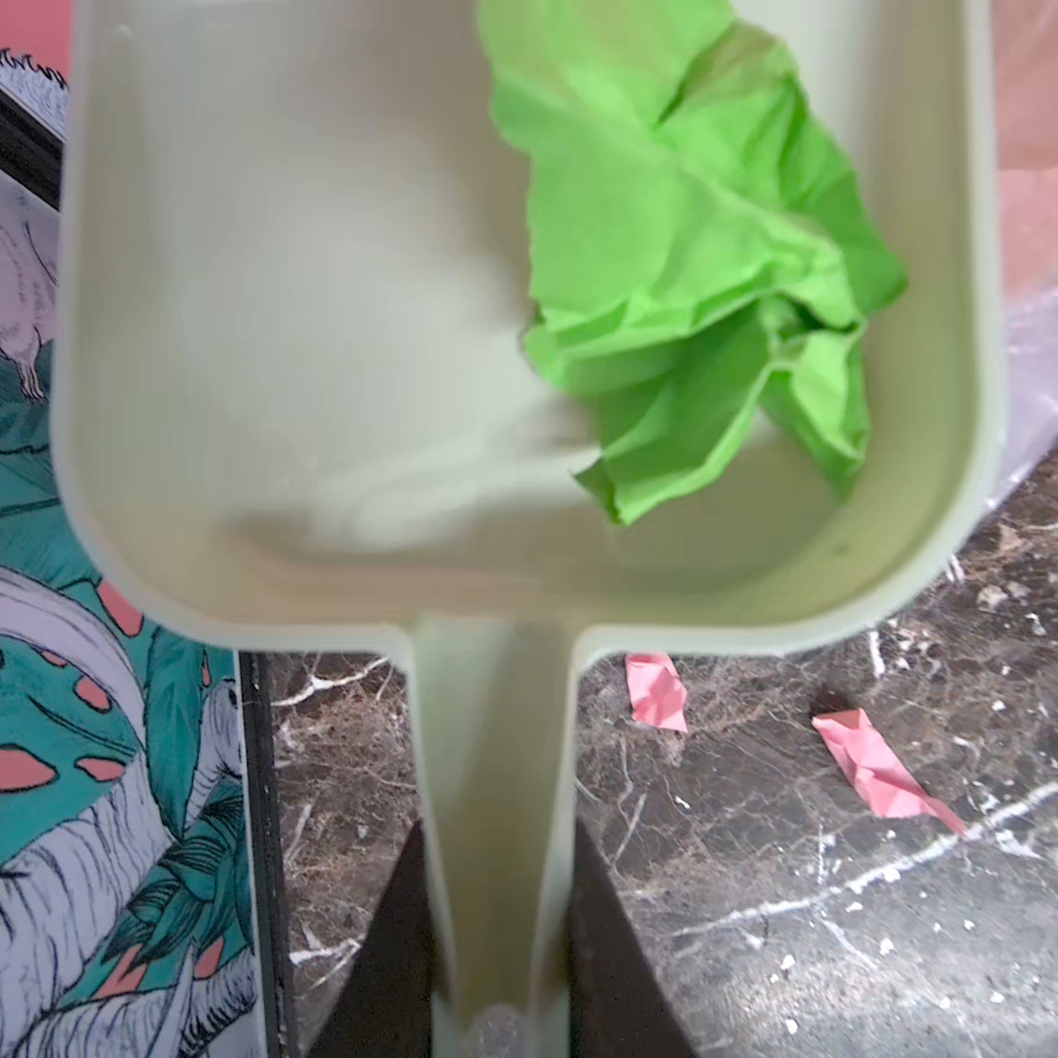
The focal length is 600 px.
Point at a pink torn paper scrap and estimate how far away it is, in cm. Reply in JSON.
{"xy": [882, 780], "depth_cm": 35.2}
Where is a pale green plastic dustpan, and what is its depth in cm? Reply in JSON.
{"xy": [317, 450], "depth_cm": 10.2}
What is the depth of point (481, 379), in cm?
9.8
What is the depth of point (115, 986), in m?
0.356
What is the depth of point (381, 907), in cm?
7.8
